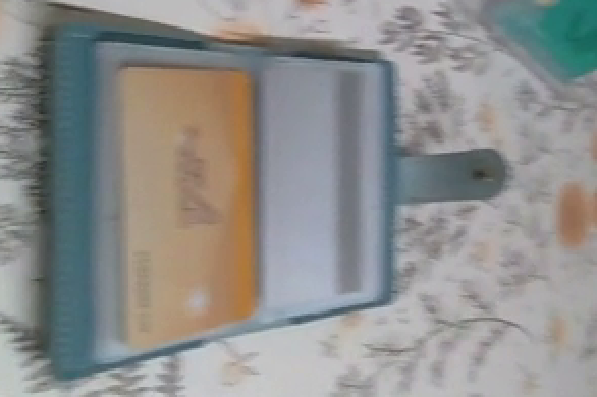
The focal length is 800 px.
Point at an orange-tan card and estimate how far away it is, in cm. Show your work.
Pixel: (186, 117)
Edges: (184, 68), (191, 337)
Apparent size = √((191 - 184)² + (337 - 68)²) = 269 px
True size ≈ 8.7 cm
Depth = focal length × true size / apparent size = 800 × 8.7 / 269 = 25.9 cm
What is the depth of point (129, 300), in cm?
23.8
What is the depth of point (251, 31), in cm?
29.4
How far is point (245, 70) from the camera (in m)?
0.277
